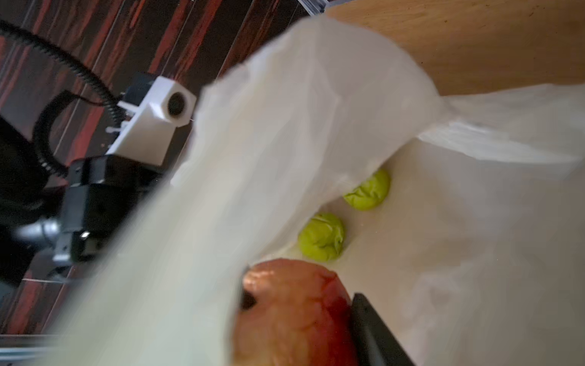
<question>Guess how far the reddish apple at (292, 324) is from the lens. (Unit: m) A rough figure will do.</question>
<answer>I'd estimate 0.07 m.</answer>
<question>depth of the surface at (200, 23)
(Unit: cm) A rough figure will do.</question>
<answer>About 57 cm from the camera.</answer>
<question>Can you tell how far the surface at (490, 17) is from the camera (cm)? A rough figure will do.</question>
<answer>Close to 32 cm.</answer>
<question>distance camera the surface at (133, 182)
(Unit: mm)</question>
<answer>That's 183 mm.</answer>
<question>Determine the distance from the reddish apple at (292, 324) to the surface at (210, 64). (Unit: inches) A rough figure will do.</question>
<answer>Best guess: 26 in.</answer>
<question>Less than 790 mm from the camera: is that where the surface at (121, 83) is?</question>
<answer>yes</answer>
